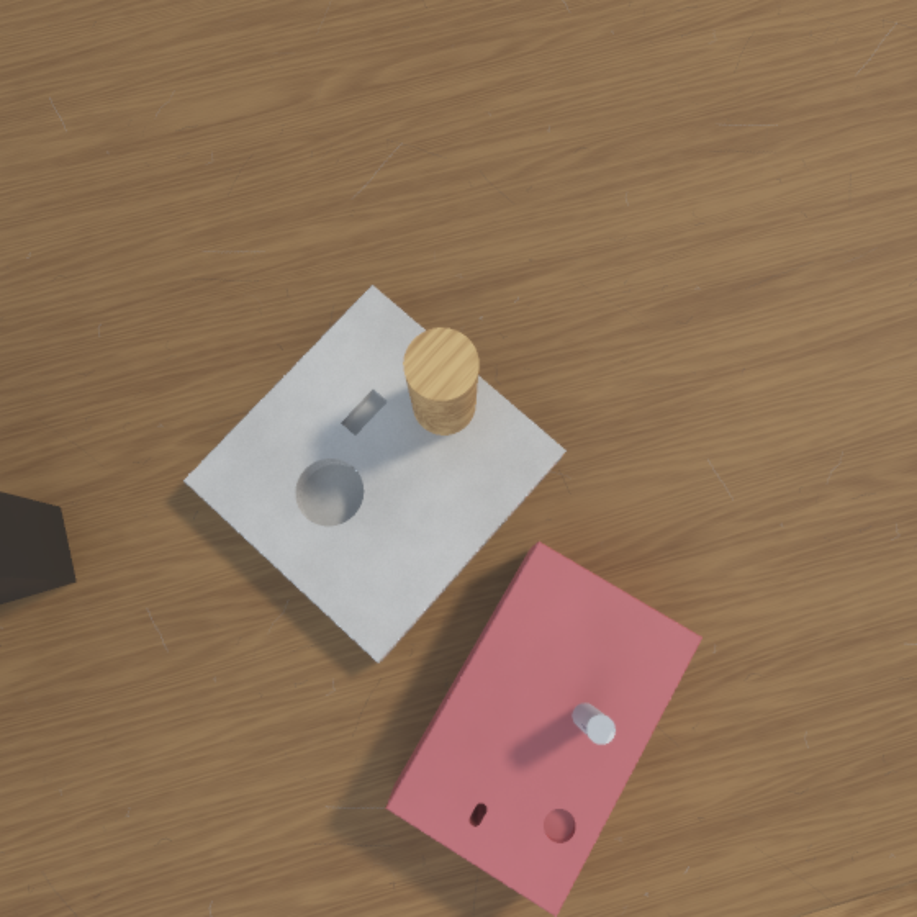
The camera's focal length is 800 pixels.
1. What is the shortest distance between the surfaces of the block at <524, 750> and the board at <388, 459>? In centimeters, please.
1.5 centimeters
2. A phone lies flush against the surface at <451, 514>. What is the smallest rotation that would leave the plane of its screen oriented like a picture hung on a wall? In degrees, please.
90°
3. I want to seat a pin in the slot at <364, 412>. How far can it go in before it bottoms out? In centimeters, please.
0.6 centimeters
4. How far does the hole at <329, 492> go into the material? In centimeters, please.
1.3 centimeters
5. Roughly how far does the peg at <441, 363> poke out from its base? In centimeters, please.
5.5 centimeters
